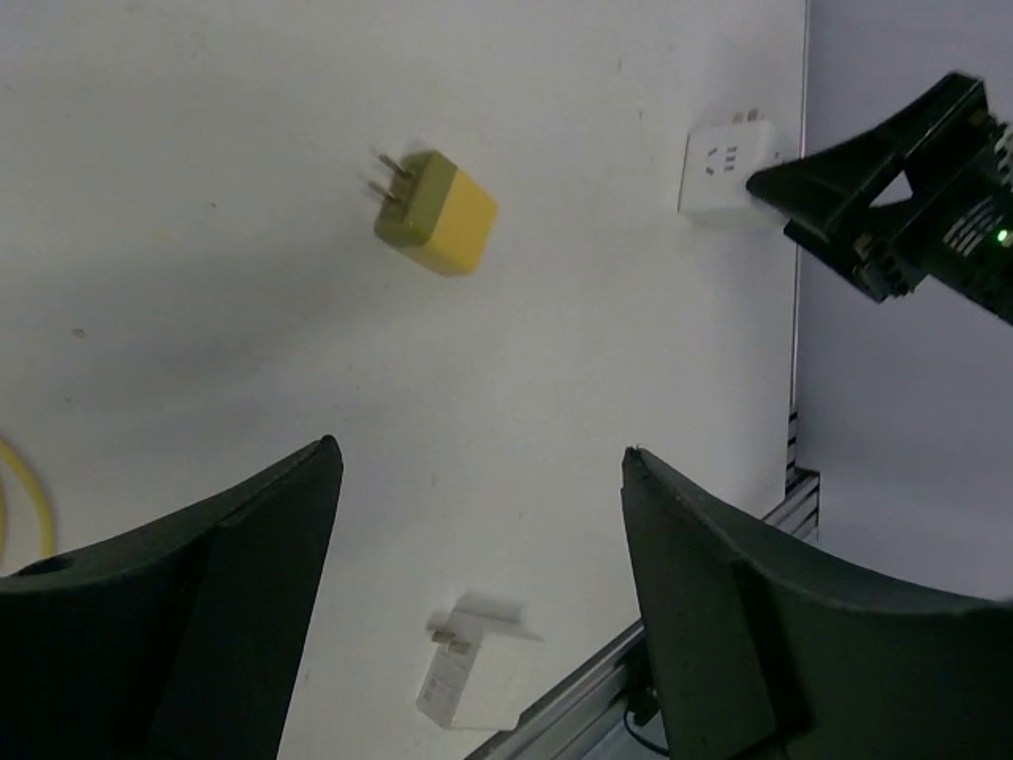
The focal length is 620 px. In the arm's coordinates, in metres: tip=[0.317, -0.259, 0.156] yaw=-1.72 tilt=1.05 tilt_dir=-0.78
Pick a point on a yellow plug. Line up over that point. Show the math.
Yellow plug: pixel (437, 214)
Spot straight below the gripper: (239, 400)
Error right in the image: about 0.077 m
Error up in the image: about 0.079 m
Image right, in the arm's axes = (cos(yaw), sin(yaw)) = (cos(-1.72), sin(-1.72)) = (-0.149, -0.989)
Image up, in the arm's axes = (-sin(yaw), cos(yaw)) = (0.989, -0.149)
Move = error right * image right + error up * image up = 0.077 * (-0.149, -0.989) + 0.079 * (0.989, -0.149) = (0.067, -0.088) m
New position = tip + move = (0.317, -0.259) + (0.067, -0.088) = (0.384, -0.347) m
Length of the move = sqrt(0.067^2 + (-0.088)^2) = 0.111 m
Lined up before moving (within 0.02 m)? 0.111 >= 0.02, so no
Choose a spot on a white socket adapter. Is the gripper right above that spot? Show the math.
White socket adapter: pixel (725, 154)
Spot straight below the gripper: (239, 400)
Error right in the image: about 0.323 m
Error up in the image: about 0.151 m
Image right, in the arm's axes = (cos(yaw), sin(yaw)) = (cos(-1.72), sin(-1.72)) = (-0.149, -0.989)
Image up, in the arm's axes = (-sin(yaw), cos(yaw)) = (0.989, -0.149)
Move = error right * image right + error up * image up = 0.323 * (-0.149, -0.989) + 0.151 * (0.989, -0.149) = (0.101, -0.342) m
New position = tip + move = (0.317, -0.259) + (0.101, -0.342) = (0.418, -0.601) m
Length of the move = sqrt(0.101^2 + (-0.342)^2) = 0.357 m
Lined up (within 0.02 m)? 0.357 >= 0.02, so no
